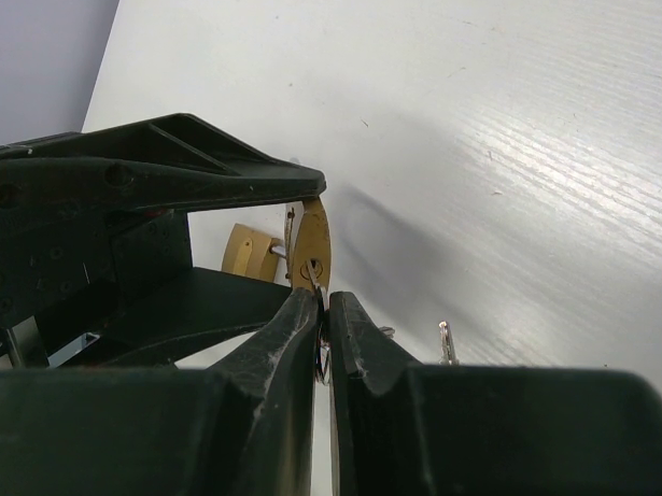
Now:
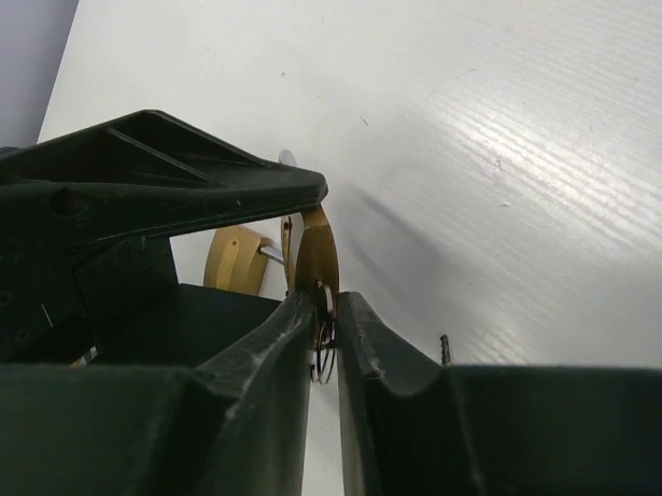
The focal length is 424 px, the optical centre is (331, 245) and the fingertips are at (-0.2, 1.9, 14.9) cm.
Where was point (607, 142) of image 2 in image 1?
[590, 127]
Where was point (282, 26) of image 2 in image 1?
[289, 40]
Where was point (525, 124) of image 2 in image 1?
[512, 115]
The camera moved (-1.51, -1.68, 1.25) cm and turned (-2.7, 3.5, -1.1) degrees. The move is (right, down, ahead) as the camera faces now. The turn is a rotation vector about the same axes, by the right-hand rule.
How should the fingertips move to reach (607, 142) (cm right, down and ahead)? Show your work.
Match in image 1: (590, 127)
Lens distortion: small
Without the rotation = (590, 127) rotated by (2.7, -3.5, 1.1) degrees = (561, 114)
Parallax in x = 561 - 607 = -46 px
Pixels from centre = 561 - 331 = 230 px
Depth = (focal length × move right - pixels from centre × move ahead) / parallax = (424 × (-1.51) - 230 × 1.25) / (-46) = (-640.24 - 287.5) / (-46) = -927.74 / (-46) = 20.2 cm
Right of the camera ≈ 13.4 cm
Down from the camera ≈ -5.0 cm
From the fingertips = (right, down, depth) - fingertips = (13.4, -5.0, 20.2) - (-0.2, 1.9, 14.9) = (13.6, -6.9, 5.3) cm
If I closed now, would that point be between the fingertips? no
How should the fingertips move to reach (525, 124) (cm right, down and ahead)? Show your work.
Match in image 1: (512, 115)
Lens distortion: small
Without the rotation = (512, 115) rotated by (2.7, -3.5, 1.1) degrees = (487, 99)
Parallax in x = 487 - 525 = -38 px
Pixels from centre = 487 - 331 = 156 px
Depth = (focal length × move right - pixels from centre × move ahead) / parallax = (424 × (-1.51) - 156 × 1.25) / (-38) = (-640.24 - 195) / (-38) = -835.24 / (-38) = 22.0 cm
Right of the camera = (x - centre x) × depth / focal length = (525 - 331) × 22.0 / 424 = 10.1 cm
Down from the camera = (y - centre y) × depth / focal length = (124 - 245) × 22.0 / 424 = -6.3 cm
From the fingertips = (right, down, depth) - fingertips = (10.1, -6.3, 22.0) - (-0.2, 1.9, 14.9) = (10.3, -8.2, 7.1) cm
If I closed now, would that point be between the fingertips? no
